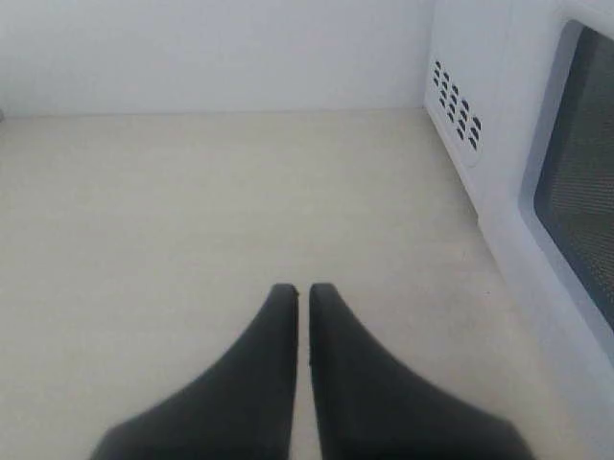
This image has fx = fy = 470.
As far as I can tell, the white wall at pixel (212, 49) is 589 millimeters from the camera.
In this image, the depth of the surface at (453, 116) is roughly 484 millimeters.
The distance from the camera to the surface at (305, 127) is 606 millimeters.
Checking the surface at (145, 40) against the surface at (198, 180), the farther from the camera turns out to be the surface at (145, 40).
The surface at (81, 425) lies at roughly 283 millimeters from the camera.
The vector from the surface at (453, 116) to the surface at (81, 425) has a length of 413 millimeters.
The z-distance from the camera to the surface at (15, 23) is 574 millimeters.
